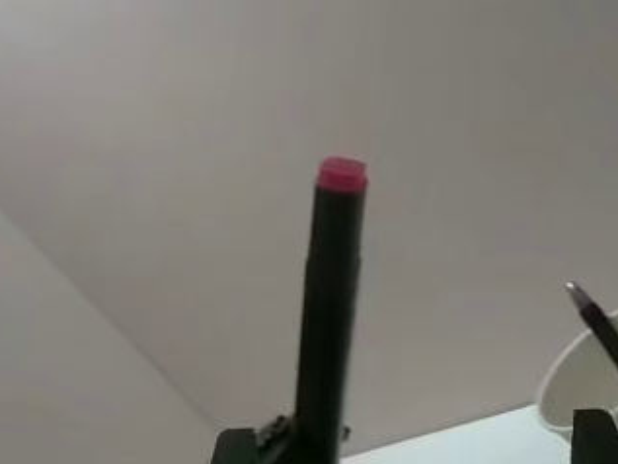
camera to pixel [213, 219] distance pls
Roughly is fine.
29 inches.

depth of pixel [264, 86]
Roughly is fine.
24 inches.

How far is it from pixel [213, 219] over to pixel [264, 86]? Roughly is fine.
7 inches.

